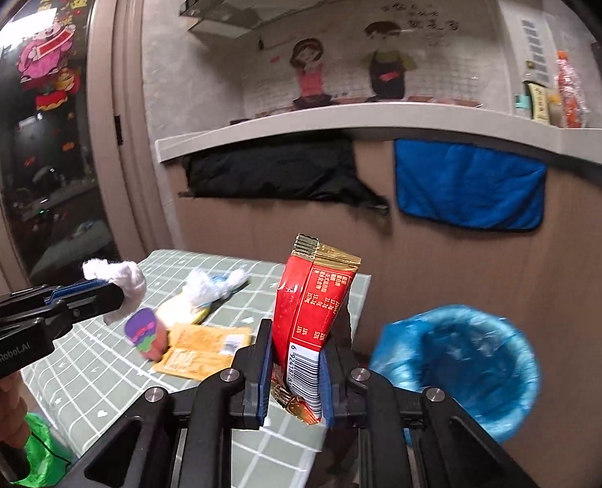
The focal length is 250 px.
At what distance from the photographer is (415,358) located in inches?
10.32

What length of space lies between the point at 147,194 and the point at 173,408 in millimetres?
1092

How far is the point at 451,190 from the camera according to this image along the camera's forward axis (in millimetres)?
429

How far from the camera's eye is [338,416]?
6.1 cm

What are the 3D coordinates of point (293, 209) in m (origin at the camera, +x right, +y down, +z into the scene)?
(-0.022, -0.094, 0.687)

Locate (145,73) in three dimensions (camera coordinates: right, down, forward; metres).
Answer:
(-0.667, -0.771, 0.746)

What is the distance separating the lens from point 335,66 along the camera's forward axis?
93.4 cm

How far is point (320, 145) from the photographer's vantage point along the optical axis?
565 mm

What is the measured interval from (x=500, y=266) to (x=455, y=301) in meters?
0.147

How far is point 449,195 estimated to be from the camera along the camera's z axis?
0.435 m

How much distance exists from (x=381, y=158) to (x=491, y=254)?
324 millimetres

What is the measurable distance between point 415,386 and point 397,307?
40.7 centimetres

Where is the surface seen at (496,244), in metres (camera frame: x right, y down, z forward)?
(0.423, -0.009, 0.417)

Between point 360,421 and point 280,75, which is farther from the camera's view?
point 280,75

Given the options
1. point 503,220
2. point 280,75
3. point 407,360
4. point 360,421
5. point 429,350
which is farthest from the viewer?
point 280,75

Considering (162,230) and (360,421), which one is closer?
(360,421)

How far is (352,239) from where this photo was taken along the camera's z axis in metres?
0.622

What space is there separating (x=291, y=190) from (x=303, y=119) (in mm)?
193

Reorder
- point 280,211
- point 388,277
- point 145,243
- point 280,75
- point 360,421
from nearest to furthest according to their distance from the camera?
point 360,421 → point 388,277 → point 280,211 → point 145,243 → point 280,75

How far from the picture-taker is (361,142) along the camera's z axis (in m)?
0.514

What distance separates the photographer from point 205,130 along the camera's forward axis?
1.109 m

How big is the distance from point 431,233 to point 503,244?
0.175 m

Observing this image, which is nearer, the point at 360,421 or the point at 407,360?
the point at 360,421
